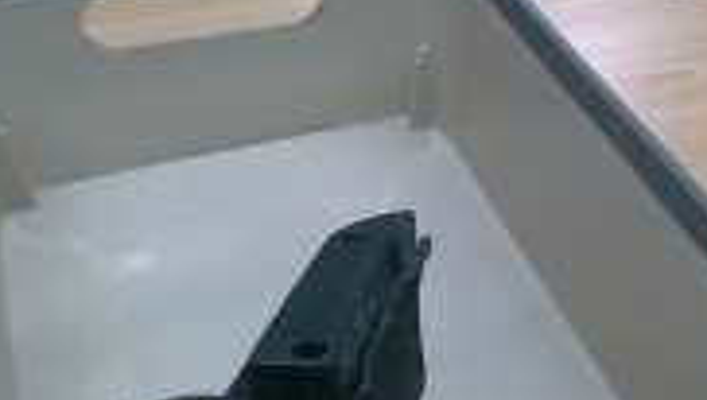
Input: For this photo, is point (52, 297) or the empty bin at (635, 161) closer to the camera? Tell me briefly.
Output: Closer: the empty bin at (635, 161)
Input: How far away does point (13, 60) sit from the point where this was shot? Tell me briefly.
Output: Approximately 31.3 centimeters.
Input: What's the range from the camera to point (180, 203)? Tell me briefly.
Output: Roughly 34.0 centimeters.
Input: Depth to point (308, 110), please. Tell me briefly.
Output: Roughly 36.2 centimeters.
